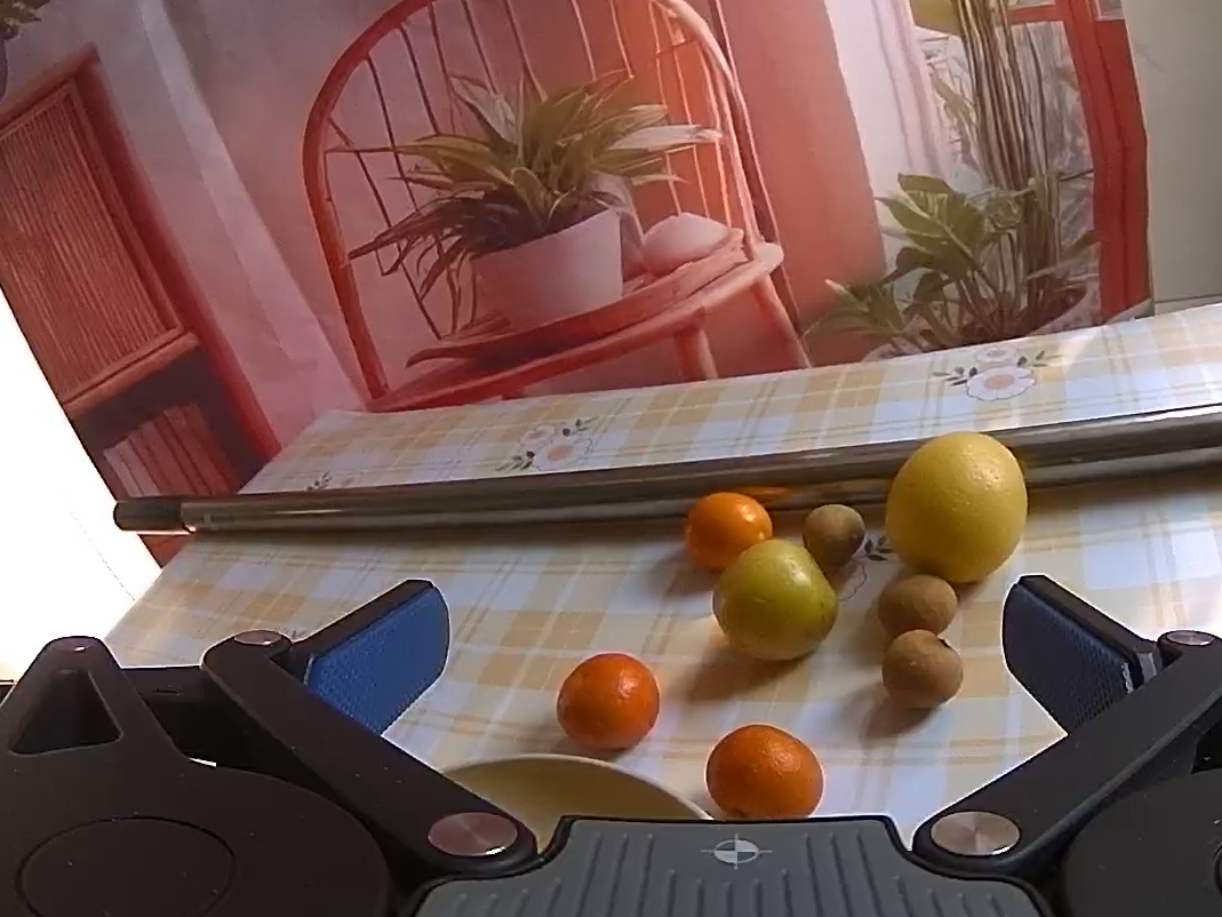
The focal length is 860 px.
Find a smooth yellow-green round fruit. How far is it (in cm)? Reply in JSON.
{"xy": [774, 598], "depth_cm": 30.4}
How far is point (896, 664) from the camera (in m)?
0.277
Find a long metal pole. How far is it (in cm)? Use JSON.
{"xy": [1053, 470], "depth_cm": 34.7}
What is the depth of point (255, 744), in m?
0.069
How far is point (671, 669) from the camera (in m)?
0.336
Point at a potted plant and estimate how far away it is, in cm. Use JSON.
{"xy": [526, 191], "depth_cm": 73.0}
